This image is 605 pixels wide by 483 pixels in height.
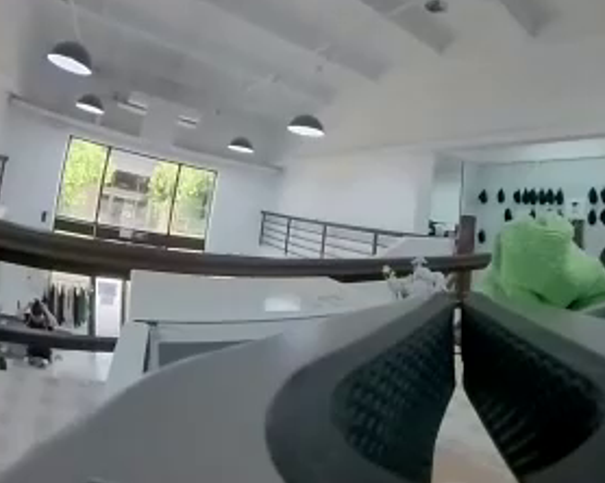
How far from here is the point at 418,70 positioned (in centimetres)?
400.6

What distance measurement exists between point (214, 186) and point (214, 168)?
0.326 metres

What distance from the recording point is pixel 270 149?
247.75 inches

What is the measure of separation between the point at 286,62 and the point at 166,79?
2.218 meters

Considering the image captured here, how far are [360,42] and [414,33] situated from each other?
896 mm

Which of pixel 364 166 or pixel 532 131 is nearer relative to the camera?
pixel 532 131

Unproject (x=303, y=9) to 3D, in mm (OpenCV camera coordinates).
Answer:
(-200, -2701, 3497)

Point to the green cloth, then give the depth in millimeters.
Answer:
(545, 262), 120 millimeters

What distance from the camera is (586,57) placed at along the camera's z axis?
81.99 inches

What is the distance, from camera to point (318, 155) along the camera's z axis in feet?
18.882

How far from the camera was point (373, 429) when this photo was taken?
0.265 feet

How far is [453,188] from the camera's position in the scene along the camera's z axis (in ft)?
15.536

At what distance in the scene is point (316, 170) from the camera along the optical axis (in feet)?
19.450

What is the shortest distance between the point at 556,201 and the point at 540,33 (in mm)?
2417

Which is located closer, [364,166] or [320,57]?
[320,57]

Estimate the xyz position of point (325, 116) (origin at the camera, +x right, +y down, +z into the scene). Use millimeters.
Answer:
(303, -2154, 5678)

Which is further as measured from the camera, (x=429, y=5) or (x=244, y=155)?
(x=244, y=155)

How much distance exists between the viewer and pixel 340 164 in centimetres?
556.9
